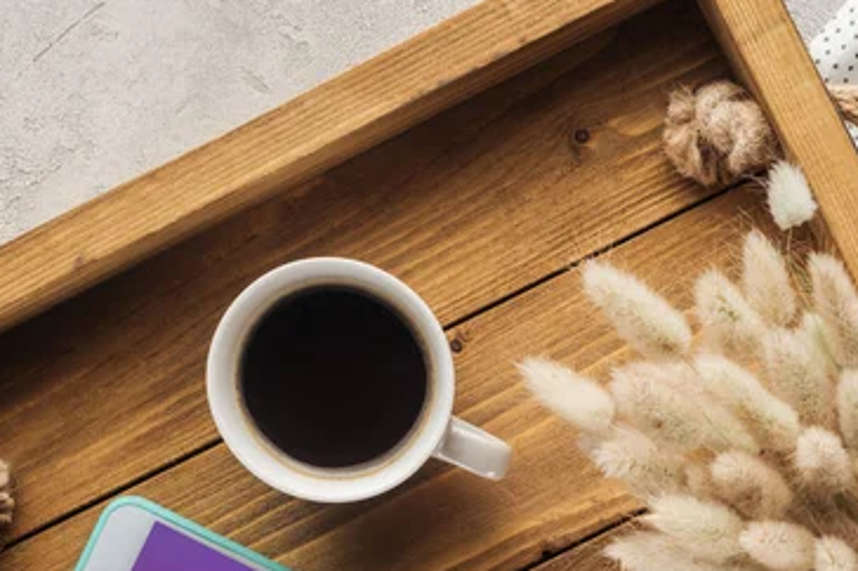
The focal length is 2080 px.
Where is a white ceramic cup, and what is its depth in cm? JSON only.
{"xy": [383, 466], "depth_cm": 70.3}
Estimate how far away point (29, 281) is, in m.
0.706
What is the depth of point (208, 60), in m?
0.838
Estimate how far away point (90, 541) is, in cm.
72.6
